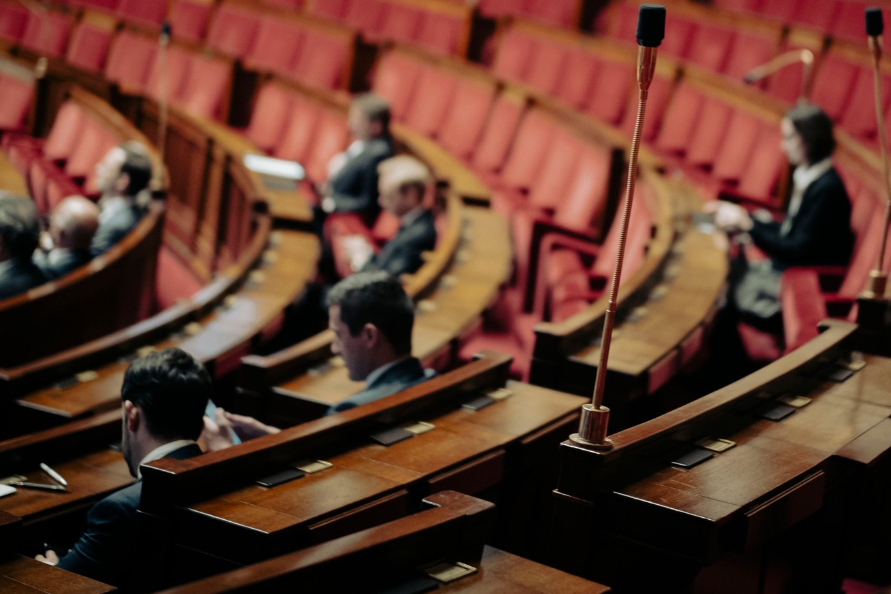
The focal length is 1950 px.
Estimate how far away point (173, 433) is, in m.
4.923
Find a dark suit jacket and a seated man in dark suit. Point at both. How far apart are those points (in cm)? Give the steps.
Dark suit jacket: at (115, 537), depth ≈ 463.9 cm
Seated man in dark suit: at (143, 442), depth ≈ 492.8 cm
Offset across the image ≈ 18.5 cm
Depth offset = 492.8 - 463.9 = 28.9 cm
Distance = sqrt(offset across the image^2 + depth offset^2) = sqrt(18.5^2 + 28.9^2) = 34.3 cm
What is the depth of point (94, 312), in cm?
704.3
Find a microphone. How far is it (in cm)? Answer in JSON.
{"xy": [643, 84], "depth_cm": 439.4}
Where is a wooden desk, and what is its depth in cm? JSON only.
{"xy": [359, 466], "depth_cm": 467.5}
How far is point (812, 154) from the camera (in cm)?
683.4
